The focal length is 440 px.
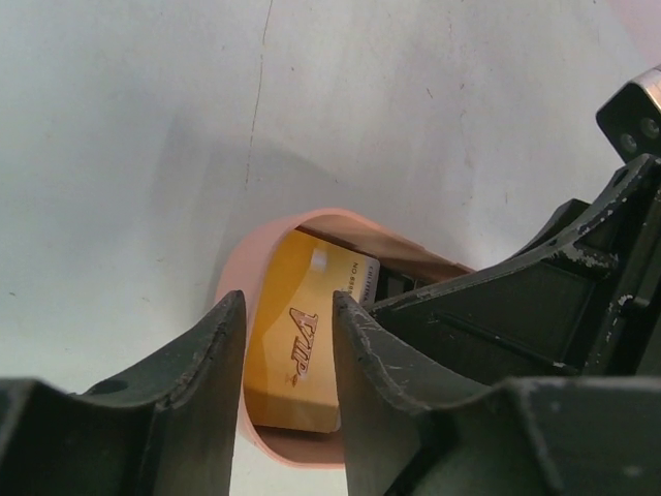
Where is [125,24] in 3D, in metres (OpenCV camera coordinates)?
(-0.082, -0.090, 0.171)

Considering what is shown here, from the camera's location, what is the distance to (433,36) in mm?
295

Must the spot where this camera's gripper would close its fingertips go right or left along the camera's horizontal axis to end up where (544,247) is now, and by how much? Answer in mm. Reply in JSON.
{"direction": "right", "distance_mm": 91}

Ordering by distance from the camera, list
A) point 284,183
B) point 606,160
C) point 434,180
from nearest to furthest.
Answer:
1. point 284,183
2. point 434,180
3. point 606,160

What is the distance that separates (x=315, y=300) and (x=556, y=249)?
9.9 cm

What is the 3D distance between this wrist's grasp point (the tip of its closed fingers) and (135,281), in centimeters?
6.6

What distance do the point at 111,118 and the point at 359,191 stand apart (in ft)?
0.43

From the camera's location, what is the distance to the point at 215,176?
0.19 meters

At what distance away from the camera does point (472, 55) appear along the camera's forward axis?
0.32m

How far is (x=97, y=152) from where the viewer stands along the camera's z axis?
0.16 metres

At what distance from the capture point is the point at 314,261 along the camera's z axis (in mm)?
206

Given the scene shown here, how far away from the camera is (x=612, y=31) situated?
19.05 inches

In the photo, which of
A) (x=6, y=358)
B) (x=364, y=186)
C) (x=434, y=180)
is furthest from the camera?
(x=434, y=180)

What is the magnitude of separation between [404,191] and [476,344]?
0.12m

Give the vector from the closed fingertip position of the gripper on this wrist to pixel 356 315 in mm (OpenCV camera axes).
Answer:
(21, 0, -28)

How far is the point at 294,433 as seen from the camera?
192mm

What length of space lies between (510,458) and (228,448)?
0.09 metres

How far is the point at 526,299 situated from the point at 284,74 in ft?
0.49

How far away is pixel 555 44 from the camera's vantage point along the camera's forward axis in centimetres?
40.2

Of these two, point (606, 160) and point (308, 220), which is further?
point (606, 160)

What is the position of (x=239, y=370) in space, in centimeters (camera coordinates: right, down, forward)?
(-2.7, 3.6, 13.0)

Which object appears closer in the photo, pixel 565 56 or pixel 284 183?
pixel 284 183

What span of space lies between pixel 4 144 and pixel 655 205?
0.22 metres

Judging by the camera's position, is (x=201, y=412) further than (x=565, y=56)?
No

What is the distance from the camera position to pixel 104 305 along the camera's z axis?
0.16 meters

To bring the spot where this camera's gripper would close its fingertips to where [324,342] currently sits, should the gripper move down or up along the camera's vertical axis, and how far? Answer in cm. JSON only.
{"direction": "down", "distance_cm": 2.6}

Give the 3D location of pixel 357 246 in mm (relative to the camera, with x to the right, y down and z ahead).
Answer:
(12, -1, 215)
